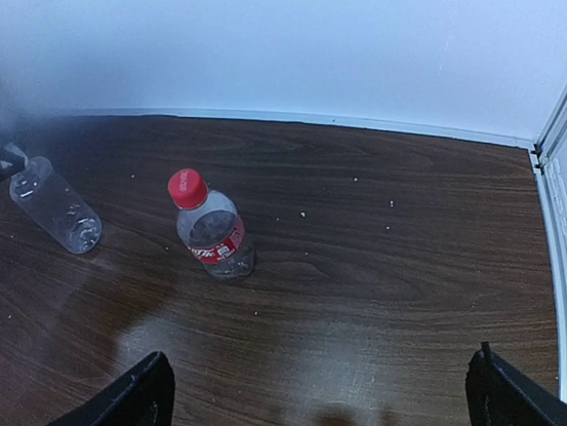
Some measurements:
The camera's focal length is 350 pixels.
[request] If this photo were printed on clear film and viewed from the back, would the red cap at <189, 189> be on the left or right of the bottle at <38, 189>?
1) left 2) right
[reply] 1
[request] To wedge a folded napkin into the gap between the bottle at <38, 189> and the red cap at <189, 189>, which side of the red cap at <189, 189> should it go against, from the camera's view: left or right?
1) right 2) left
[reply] 2
